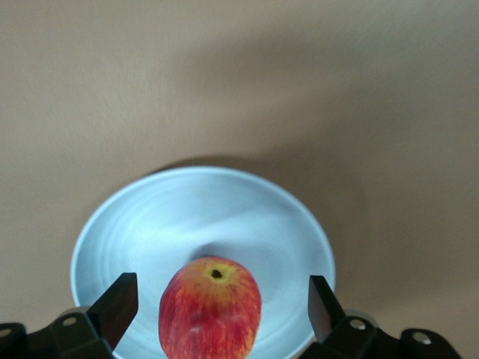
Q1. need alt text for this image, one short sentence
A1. A red and yellow apple sits on a pale blue plate between two black gripper fingers.

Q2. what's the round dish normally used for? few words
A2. serving or holding food

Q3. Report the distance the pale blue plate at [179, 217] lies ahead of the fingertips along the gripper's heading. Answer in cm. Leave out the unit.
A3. 5.9

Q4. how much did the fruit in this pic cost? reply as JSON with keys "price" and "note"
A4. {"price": null, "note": "can't tell the price from a photo"}

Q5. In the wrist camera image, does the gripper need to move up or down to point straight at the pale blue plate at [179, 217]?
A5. up

